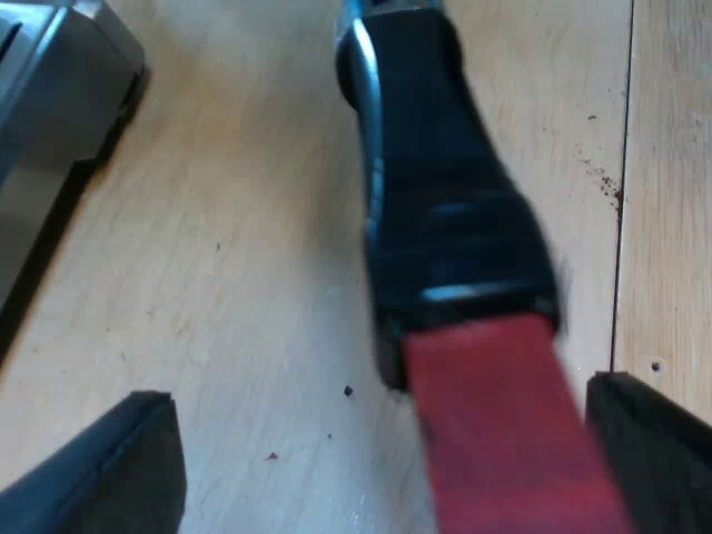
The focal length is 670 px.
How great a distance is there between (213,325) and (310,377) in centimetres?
5.0

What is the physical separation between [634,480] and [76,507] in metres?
0.08

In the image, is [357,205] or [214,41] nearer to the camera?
[357,205]

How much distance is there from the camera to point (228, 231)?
314 mm

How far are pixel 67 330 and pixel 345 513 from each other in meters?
0.14

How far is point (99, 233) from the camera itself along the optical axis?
1.049ft

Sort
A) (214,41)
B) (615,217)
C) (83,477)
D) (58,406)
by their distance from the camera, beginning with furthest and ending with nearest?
(214,41)
(615,217)
(58,406)
(83,477)

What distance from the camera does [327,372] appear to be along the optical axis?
276 mm

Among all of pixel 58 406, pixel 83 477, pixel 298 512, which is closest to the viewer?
pixel 83 477

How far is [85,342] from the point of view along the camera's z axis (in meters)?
0.29

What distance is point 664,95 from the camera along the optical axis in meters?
0.33

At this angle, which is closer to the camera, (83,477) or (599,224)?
(83,477)

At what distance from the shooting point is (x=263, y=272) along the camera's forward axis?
30.2cm

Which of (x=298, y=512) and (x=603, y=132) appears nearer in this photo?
(x=298, y=512)

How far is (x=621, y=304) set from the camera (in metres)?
0.28

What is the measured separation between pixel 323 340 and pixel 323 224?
0.195 feet

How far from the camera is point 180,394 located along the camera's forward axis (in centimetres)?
27.6

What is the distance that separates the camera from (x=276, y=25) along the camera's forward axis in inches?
14.97

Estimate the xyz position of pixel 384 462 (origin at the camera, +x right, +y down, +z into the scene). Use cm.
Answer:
(0.7, 6.8, 25.6)

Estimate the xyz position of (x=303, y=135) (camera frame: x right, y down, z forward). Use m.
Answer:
(-0.031, -0.075, 0.339)

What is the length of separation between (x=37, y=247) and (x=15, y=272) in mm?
41

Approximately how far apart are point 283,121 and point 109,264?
0.363ft

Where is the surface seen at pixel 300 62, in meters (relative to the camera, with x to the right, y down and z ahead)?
(-0.034, -0.119, 0.364)
